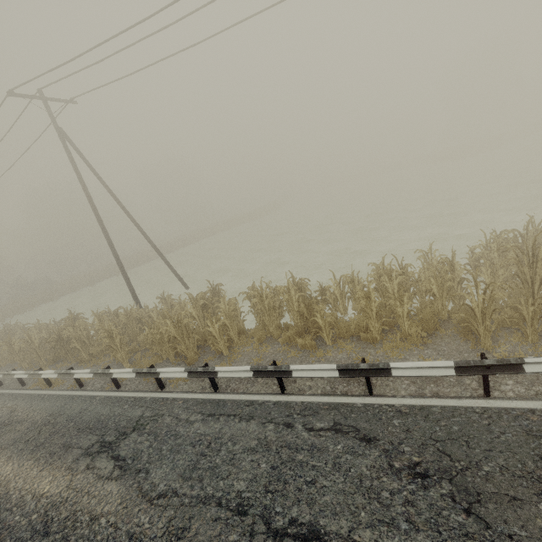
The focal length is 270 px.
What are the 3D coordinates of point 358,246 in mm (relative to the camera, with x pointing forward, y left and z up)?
(18328, -5928, 1690)

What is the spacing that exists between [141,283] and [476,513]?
31.4 meters

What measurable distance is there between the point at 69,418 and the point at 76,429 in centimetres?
87

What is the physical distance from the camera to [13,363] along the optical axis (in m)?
14.8

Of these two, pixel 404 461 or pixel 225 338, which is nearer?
pixel 404 461

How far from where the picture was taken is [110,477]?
5.47m

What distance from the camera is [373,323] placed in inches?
282

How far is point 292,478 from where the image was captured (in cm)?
440

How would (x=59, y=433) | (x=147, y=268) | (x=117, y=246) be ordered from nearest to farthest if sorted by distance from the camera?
(x=59, y=433) < (x=147, y=268) < (x=117, y=246)

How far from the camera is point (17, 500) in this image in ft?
18.4

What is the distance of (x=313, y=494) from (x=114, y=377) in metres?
6.91

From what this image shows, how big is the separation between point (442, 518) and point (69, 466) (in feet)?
24.0

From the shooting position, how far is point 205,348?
32.5 feet

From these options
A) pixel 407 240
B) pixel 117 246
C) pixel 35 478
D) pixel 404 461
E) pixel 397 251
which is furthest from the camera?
pixel 117 246

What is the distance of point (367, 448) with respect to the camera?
177 inches

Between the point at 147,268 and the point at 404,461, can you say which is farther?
the point at 147,268

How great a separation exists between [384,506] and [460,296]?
638 cm

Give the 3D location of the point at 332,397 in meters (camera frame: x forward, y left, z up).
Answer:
(5.82, -1.32, -2.72)

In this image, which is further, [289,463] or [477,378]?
[477,378]

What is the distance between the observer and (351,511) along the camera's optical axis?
373cm

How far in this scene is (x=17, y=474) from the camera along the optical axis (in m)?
6.32
